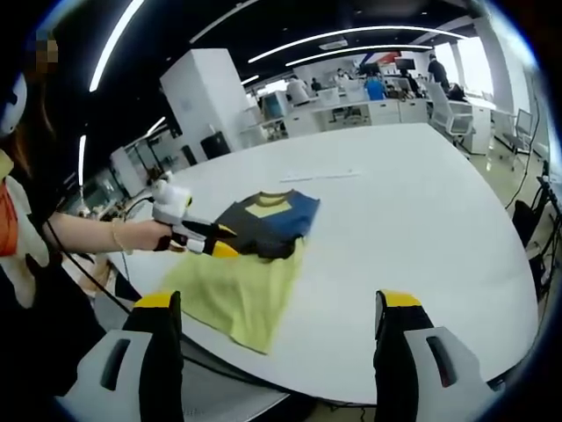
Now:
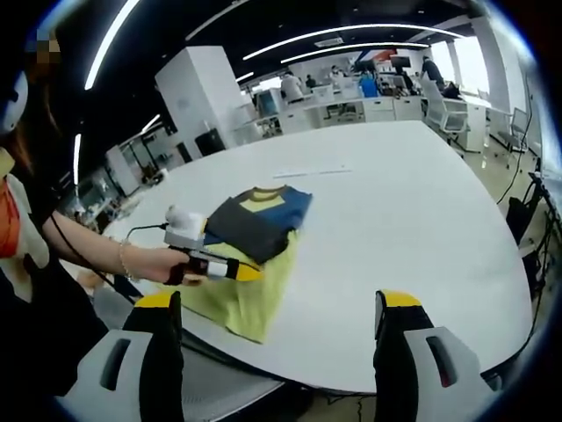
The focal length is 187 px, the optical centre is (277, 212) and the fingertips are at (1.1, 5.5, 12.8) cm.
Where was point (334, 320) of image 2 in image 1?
[340, 329]
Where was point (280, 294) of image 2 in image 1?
[286, 302]
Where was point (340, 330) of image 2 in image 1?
[345, 339]
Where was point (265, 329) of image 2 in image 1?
[270, 339]
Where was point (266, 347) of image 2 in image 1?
[271, 358]
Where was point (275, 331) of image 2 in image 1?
[280, 340]
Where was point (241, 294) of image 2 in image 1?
[246, 301]
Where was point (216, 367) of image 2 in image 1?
[221, 379]
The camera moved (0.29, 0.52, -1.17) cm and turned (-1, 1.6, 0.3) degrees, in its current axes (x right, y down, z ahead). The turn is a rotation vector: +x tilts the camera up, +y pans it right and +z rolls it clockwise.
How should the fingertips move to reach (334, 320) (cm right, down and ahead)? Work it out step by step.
In image 1: (340, 329)
Lens distortion: too large to triangulate
Depth ≈ 23.8 cm
Right of the camera ≈ 8.6 cm
Down from the camera ≈ 16.3 cm
From the fingertips = (right, down, depth) − fingertips = (8.6, 16.3, 23.8) − (1.1, 5.5, 12.8) = (7.5, 10.8, 11.0) cm
Between the fingers? no
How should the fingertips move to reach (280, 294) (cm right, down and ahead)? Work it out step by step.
In image 1: (286, 302)
Lens distortion: small
Without the rotation = (286, 302) rotated by (1, -1.6, -0.3) degrees = (281, 298)
Disparity in y = 298 − 294 = 4 px, too small to triangulate
Depth ≈ 30.9 cm
Right of the camera ≈ 0.6 cm
Down from the camera ≈ 14.5 cm
From the fingertips = (right, down, depth) − fingertips = (0.6, 14.5, 30.9) − (1.1, 5.5, 12.8) = (-0.5, 9.0, 18.1) cm
Between the fingers? no
